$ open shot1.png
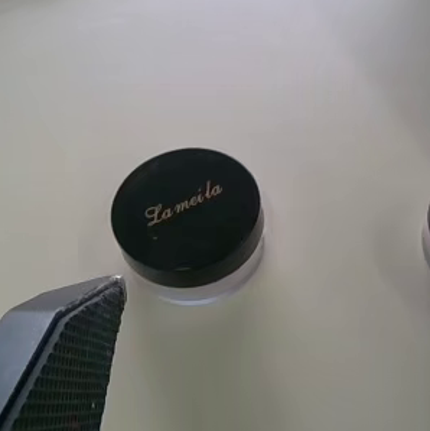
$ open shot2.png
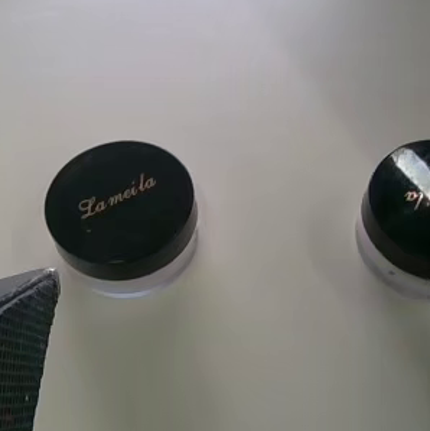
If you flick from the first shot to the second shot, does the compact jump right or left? left
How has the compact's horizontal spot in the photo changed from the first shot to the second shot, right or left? left
